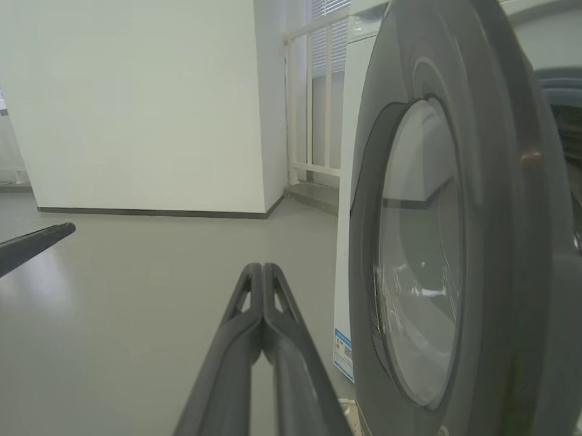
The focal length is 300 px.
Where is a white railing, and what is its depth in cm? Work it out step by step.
Pixel: (299, 37)
Edge pixels: (308, 171), (316, 19)
Size in the image = √((316 - 308)² + (171 - 19)²) = 152 px
Physical size ≈ 86.7 cm
Distance = focal length · physical size / size in the image = 300 · 86.7 / 152 = 171.1 cm
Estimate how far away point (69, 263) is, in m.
1.441
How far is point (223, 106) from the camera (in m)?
1.716
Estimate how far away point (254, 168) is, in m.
1.815
